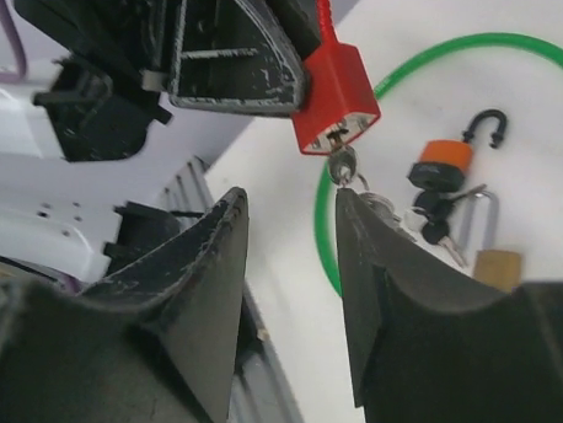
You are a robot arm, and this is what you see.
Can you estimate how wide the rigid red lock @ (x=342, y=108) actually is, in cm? ~2.5 cm
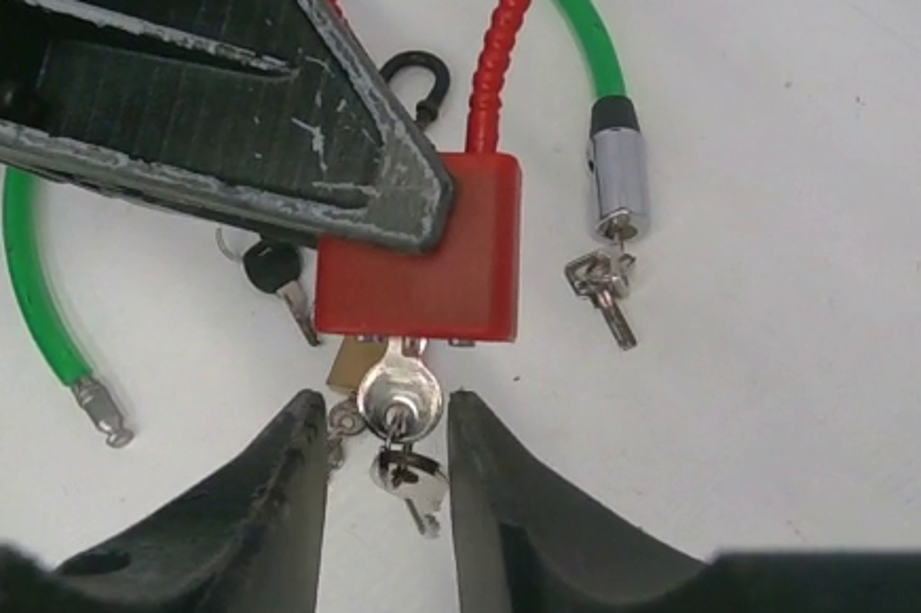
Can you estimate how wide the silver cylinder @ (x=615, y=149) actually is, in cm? ~2.0 cm
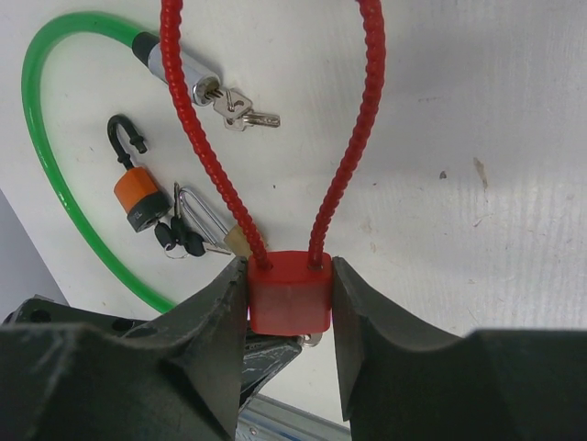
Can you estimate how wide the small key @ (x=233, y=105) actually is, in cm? ~1.8 cm
